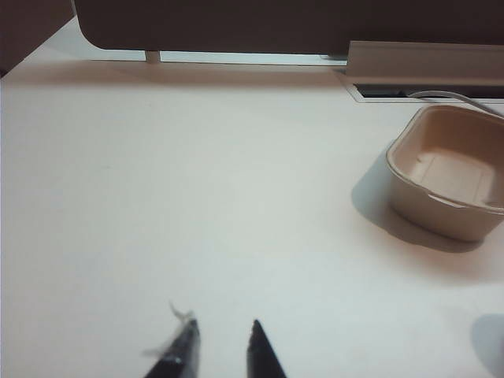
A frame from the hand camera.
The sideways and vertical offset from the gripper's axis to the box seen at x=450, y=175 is 20.6 centimeters to the right and 8.8 centimeters down.
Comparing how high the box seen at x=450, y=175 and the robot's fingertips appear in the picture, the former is higher.
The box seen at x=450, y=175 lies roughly 35.2 centimeters from the fingertips.
